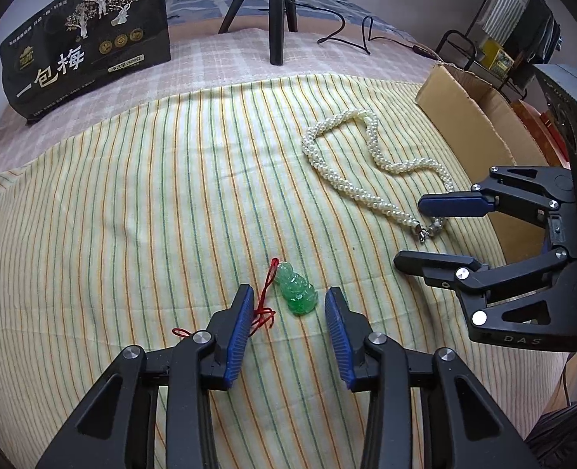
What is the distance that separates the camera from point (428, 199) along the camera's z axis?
15.2 cm

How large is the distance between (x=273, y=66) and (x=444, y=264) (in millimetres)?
252

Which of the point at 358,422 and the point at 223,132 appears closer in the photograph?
the point at 358,422

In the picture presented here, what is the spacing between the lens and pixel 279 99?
0.186 metres

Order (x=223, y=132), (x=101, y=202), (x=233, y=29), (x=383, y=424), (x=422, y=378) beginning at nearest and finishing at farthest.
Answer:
(x=383, y=424) < (x=422, y=378) < (x=101, y=202) < (x=223, y=132) < (x=233, y=29)

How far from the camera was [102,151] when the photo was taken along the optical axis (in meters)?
0.140

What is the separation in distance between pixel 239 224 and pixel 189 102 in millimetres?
126

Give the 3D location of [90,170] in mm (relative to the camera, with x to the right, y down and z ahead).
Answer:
(-152, -48, 131)

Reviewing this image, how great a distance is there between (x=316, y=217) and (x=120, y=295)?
12.7 centimetres

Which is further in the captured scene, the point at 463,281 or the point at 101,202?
the point at 101,202

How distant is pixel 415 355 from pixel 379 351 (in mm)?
16

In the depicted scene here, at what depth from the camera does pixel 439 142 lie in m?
0.203

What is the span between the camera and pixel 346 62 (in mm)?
246

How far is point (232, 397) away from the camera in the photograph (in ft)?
0.328

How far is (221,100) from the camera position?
17.6cm

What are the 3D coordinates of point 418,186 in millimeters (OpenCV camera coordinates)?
(107, -39, 173)

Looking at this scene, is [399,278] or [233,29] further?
[233,29]

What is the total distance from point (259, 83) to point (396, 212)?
0.544 ft

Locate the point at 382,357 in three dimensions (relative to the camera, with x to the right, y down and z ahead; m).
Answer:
(0.031, 0.040, 0.067)

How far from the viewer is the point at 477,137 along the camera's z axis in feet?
0.530

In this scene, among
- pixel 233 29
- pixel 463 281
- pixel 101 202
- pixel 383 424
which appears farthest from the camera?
pixel 233 29

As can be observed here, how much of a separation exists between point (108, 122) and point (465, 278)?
0.928 feet

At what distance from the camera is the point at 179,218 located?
0.433 ft
